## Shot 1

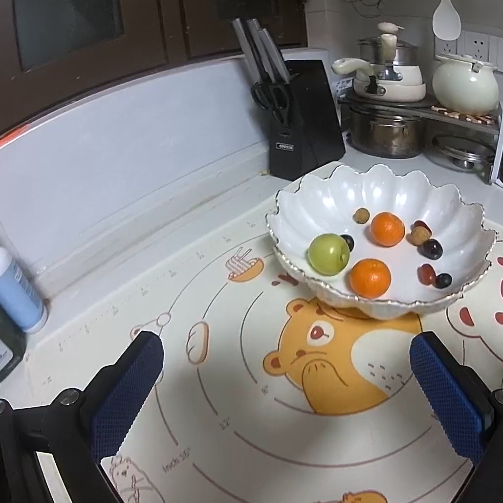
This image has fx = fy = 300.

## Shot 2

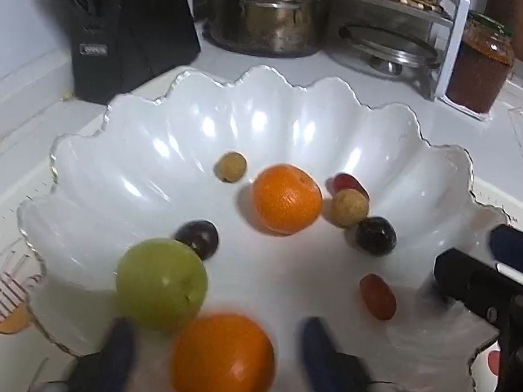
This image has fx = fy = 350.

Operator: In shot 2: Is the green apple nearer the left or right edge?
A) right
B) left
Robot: B)
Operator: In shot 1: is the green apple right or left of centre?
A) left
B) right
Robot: B)
